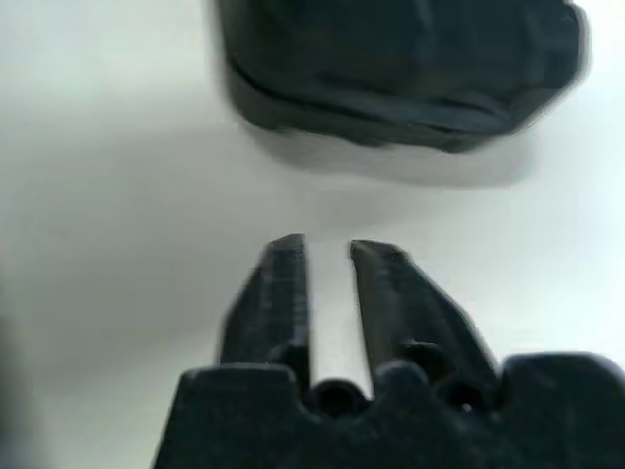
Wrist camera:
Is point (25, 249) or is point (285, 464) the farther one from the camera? Point (25, 249).
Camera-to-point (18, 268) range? 117 millimeters.
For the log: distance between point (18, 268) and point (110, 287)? 25 millimeters.
